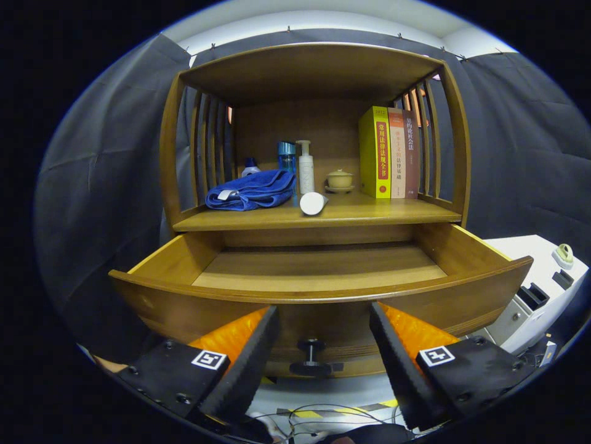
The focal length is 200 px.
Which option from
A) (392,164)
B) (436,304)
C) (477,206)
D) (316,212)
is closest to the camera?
(436,304)

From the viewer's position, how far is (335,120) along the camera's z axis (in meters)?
0.59

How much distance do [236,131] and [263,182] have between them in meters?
0.33

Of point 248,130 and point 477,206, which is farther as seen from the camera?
point 477,206

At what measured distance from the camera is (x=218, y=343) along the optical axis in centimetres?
9.2

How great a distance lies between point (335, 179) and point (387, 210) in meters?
0.25

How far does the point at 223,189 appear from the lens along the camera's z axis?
0.46 metres

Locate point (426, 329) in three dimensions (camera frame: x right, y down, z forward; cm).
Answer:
(7.7, 7.5, 8.6)

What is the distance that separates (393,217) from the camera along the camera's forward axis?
0.29m

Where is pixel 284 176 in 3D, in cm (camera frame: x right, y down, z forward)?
(-2.8, -12.6, 47.5)

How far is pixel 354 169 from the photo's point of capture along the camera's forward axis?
0.63 m

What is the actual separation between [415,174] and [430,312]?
416 millimetres

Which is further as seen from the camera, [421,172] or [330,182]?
[330,182]

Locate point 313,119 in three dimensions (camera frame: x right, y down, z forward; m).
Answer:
(0.048, -0.394, 0.592)

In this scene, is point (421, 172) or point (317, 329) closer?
point (317, 329)

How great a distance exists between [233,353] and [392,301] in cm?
12.7

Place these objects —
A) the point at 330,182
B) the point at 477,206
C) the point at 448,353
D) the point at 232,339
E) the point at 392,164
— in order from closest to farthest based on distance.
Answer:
1. the point at 448,353
2. the point at 232,339
3. the point at 392,164
4. the point at 330,182
5. the point at 477,206

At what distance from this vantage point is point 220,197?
16.91 inches

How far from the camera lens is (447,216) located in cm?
27.7

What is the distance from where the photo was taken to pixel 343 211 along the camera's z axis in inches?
13.76

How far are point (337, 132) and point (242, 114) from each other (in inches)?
13.69

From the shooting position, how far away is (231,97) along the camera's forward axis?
50.1 centimetres

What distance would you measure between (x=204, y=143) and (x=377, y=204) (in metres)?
0.51
